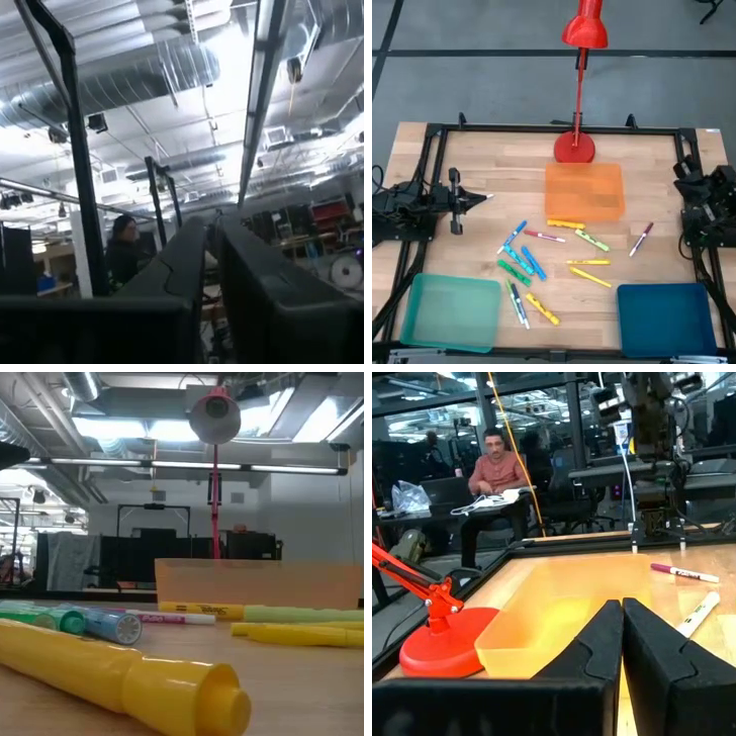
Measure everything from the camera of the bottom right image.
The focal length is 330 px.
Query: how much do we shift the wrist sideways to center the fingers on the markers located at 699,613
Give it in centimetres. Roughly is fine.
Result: 13 to the right
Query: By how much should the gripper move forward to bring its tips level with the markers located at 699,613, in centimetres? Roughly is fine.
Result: 29
